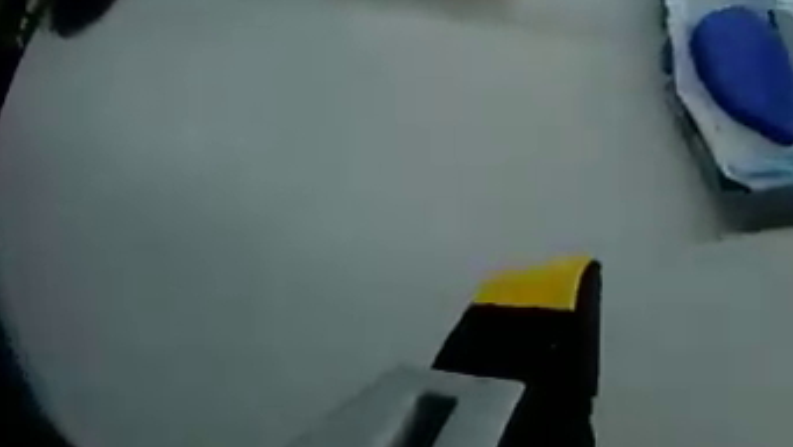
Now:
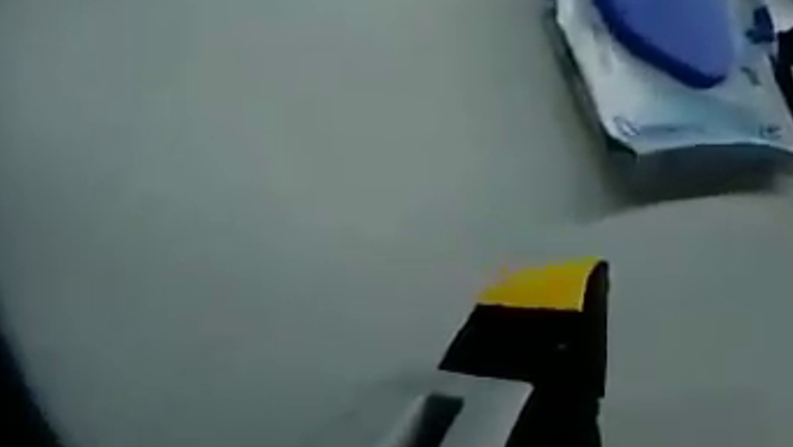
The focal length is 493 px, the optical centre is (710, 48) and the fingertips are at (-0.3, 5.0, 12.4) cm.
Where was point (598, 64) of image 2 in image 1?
[712, 127]
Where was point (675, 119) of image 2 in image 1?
[771, 168]
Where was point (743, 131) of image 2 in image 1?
out of view
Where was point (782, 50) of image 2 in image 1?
out of view
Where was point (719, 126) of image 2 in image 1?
out of view
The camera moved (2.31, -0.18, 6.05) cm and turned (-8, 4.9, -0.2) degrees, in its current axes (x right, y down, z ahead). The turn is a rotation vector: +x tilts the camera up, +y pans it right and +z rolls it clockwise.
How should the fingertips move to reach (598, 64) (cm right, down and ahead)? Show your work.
Match in image 1: (712, 127)
Lens distortion: small
With the camera's turn undone = (712, 127) rotated by (8, -4.9, 0.2) degrees = (670, 58)
Disparity in x = 670 - 598 = 72 px
Pixels from centre = 670 - 710 = -40 px
Depth = (focal length * move right - pixels from centre * move ahead) / disparity = (493 * 2.31 - (-40) * 6.05) / 72 = (1138.83 - (-242)) / 72 = 1380.83 / 72 = 19.2 cm
Right of the camera = (x - centre x) * depth / focal length = (598 - 710) * 19.2 / 493 = -4.4 cm
Down from the camera = (y - centre y) * depth / focal length = (64 - 48) * 19.2 / 493 = 0.6 cm
From the fingertips = (right, down, depth) - fingertips = (-4.4, 0.6, 19.2) - (-0.3, 5.0, 12.4) = (-4.1, -4.4, 6.8) cm
Between the fingers? no
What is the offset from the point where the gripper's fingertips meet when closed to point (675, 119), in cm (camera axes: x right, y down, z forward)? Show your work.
Match in image 1: (771, 168)
Lens distortion: small
With the camera's turn undone = (771, 168) rotated by (8, -4.9, 0.2) degrees = (727, 97)
Disparity in x = 727 - 675 = 52 px
Pixels from centre = 727 - 710 = 17 px
Depth = (focal length * move right - pixels from centre * move ahead) / disparity = (493 * 2.31 - 17 * 6.05) / 52 = (1138.83 - 102.85) / 52 = 1035.98 / 52 = 19.9 cm
Right of the camera = (x - centre x) * depth / focal length = (675 - 710) * 19.9 / 493 = -1.4 cm
Down from the camera = (y - centre y) * depth / focal length = (119 - 48) * 19.9 / 493 = 2.9 cm
From the fingertips = (right, down, depth) - fingertips = (-1.4, 2.9, 19.9) - (-0.3, 5.0, 12.4) = (-1.1, -2.1, 7.5) cm
Between the fingers? no
